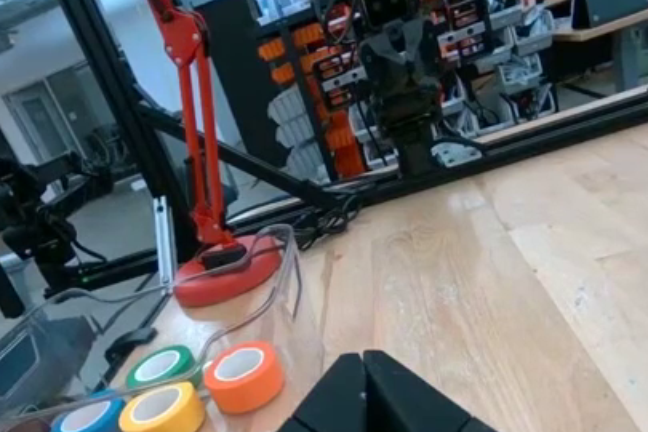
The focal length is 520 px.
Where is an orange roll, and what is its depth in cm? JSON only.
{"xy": [245, 378], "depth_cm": 39.8}
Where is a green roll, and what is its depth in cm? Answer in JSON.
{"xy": [170, 360], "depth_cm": 46.9}
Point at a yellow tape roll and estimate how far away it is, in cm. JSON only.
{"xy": [164, 415], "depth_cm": 39.0}
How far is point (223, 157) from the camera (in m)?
0.718
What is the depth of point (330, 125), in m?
2.827
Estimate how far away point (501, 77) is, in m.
2.159
